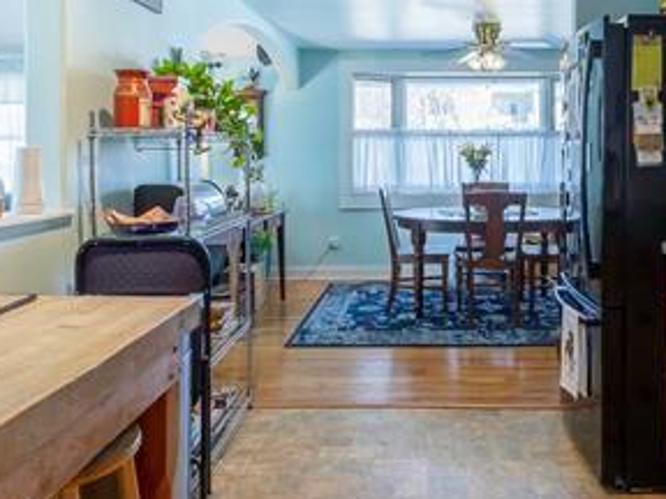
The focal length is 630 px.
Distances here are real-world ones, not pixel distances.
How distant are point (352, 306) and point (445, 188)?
1.67 metres

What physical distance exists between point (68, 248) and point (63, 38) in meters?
0.76

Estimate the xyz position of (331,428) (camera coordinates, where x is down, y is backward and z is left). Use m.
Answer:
(0.76, -2.93, -0.02)

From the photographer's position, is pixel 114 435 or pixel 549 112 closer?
pixel 114 435

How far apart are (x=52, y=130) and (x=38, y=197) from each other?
253 millimetres

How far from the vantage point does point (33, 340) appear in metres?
1.47

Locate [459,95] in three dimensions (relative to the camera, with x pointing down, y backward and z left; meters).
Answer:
(-1.50, -5.84, -1.23)

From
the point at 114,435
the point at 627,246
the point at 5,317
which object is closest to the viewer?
the point at 114,435

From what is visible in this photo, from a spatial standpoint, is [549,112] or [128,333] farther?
[549,112]

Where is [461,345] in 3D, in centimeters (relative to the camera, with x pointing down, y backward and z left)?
(58, -398, -82)

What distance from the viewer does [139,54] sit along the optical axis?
294cm

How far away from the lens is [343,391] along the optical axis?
334 centimetres

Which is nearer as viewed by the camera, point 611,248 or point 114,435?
point 114,435

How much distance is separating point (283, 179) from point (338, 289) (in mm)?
1305

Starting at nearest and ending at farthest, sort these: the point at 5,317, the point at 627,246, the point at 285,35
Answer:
the point at 5,317 < the point at 627,246 < the point at 285,35

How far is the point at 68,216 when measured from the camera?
2430 millimetres

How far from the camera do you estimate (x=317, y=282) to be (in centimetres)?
602

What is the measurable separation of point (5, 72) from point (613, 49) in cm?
600

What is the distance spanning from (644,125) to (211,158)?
3.04 meters

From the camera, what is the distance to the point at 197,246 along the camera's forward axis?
85.5 inches

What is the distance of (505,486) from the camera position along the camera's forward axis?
2357 mm

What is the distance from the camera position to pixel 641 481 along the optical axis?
2.26 meters

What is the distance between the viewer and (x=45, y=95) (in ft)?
7.85
